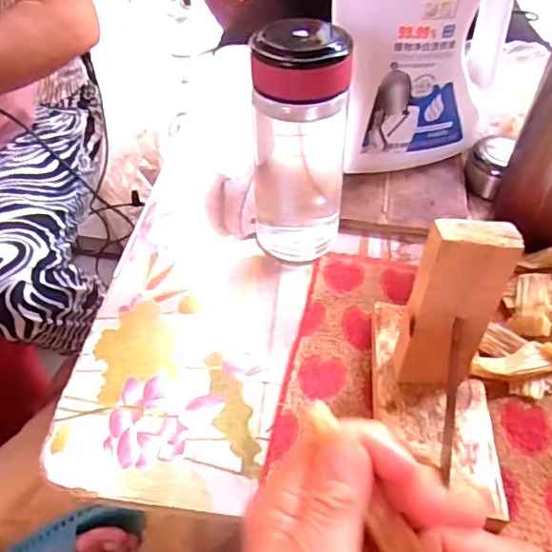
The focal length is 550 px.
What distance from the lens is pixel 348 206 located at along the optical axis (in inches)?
19.05

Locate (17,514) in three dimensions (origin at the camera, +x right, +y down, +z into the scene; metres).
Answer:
(-0.269, 0.248, 0.567)

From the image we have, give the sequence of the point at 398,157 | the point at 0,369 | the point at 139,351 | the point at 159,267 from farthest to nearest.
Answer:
1. the point at 0,369
2. the point at 398,157
3. the point at 159,267
4. the point at 139,351

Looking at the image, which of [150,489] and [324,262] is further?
[324,262]

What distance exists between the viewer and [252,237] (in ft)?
1.56

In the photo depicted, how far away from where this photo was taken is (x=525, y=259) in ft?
1.43

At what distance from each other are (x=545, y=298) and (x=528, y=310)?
15 mm

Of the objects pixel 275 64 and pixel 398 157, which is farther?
pixel 398 157

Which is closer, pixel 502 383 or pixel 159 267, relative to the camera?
pixel 502 383

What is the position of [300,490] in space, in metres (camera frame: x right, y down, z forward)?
(0.009, 0.084, 0.213)

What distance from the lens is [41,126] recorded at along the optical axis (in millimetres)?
703

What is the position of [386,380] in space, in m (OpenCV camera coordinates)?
(0.072, 0.068, 0.355)

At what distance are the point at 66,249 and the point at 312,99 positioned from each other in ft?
1.35

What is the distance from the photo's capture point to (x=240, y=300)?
429mm

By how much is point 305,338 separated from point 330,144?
0.14 meters

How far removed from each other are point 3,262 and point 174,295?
240 mm

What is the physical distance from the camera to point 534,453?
0.34 metres

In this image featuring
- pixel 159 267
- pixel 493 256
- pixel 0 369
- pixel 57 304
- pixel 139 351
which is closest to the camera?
pixel 493 256

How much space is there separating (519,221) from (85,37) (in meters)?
0.50

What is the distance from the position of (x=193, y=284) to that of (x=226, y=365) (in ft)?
0.27

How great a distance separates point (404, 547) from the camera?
0.23m

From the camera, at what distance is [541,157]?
1.366ft

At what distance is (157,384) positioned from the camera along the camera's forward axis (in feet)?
1.23
